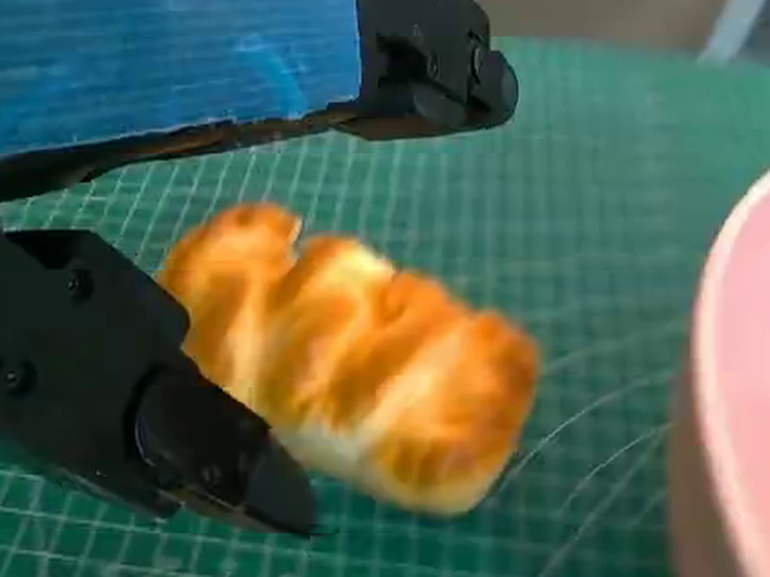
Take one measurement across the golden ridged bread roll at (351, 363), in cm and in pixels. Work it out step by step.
True span ≈ 11.1 cm
Edge pixels: (163, 269), (517, 446)
Apparent span = √((517 − 163)² + (446 − 269)²) = 396 px
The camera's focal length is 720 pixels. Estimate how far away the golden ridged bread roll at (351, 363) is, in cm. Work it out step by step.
Depth = focal length × true span / apparent span = 720 × 11.1 / 396 = 20.2 cm
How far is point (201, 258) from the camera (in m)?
0.21
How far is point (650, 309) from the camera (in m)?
0.25
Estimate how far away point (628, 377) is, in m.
0.23
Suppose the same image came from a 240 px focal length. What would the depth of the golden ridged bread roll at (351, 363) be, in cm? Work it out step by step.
Depth = focal length × true span / apparent span = 240 × 11.1 / 396 = 6.7 cm
